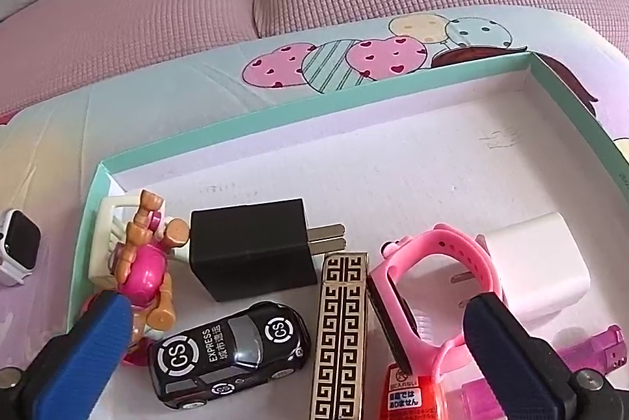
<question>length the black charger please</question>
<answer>around 7 cm</answer>
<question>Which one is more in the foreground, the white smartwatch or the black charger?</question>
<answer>the black charger</answer>
